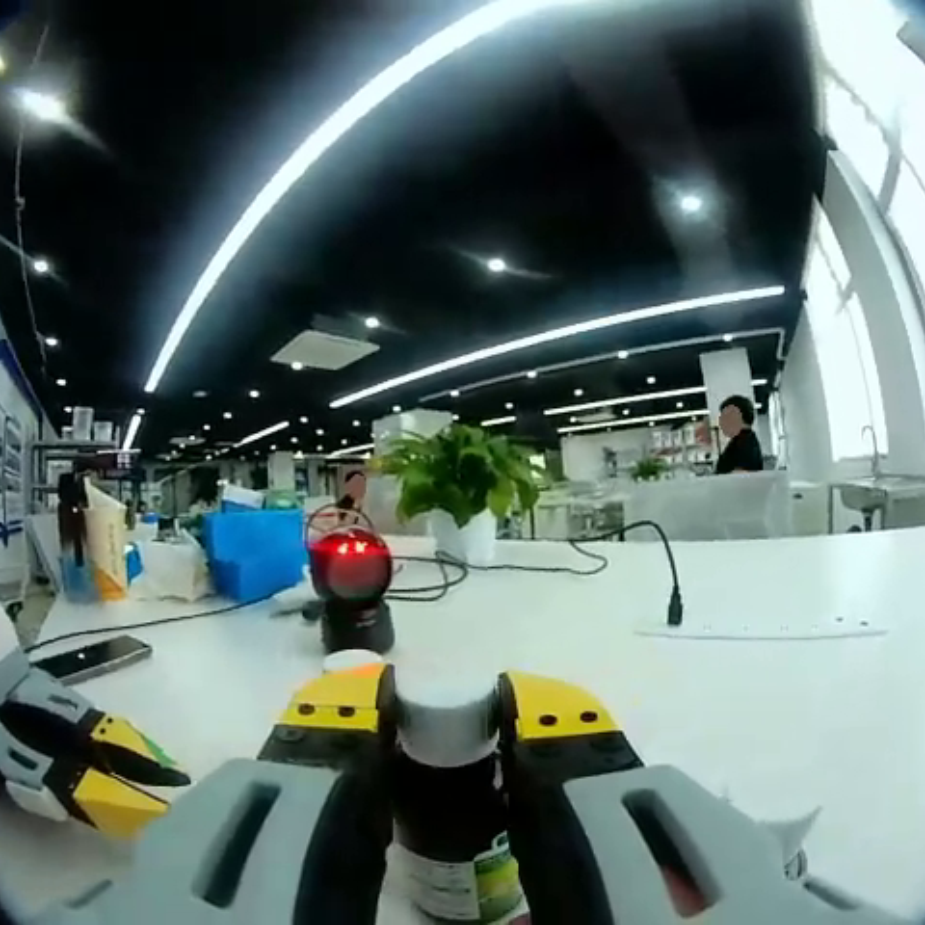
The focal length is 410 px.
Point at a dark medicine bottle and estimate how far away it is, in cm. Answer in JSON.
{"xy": [448, 798], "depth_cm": 8.7}
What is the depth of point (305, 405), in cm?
536.3
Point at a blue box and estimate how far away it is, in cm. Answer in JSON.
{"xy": [255, 548], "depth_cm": 59.0}
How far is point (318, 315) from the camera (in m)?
3.659
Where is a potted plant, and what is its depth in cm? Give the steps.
Location: (465, 476)
Edges: (400, 437), (502, 516)
Apparent size = sqrt((502 - 400)^2 + (516 - 437)^2) = 129 px
Physical size ≈ 27.7 cm
Distance from the camera = focal length * physical size / apparent size = 410 * 27.7 / 129 = 88.0 cm
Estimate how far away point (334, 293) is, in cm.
333.2
